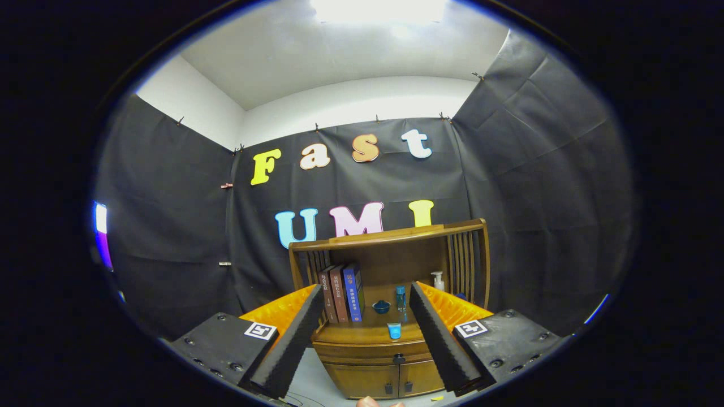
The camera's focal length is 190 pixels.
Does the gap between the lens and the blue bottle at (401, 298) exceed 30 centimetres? Yes
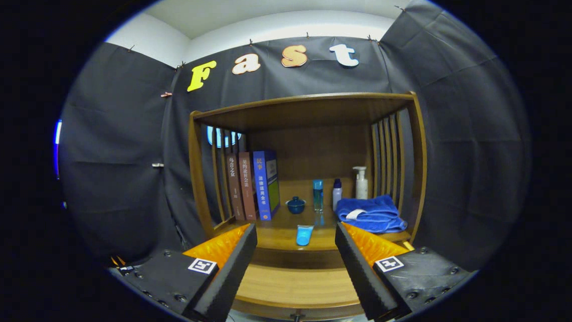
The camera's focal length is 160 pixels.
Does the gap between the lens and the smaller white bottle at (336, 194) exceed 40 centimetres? Yes
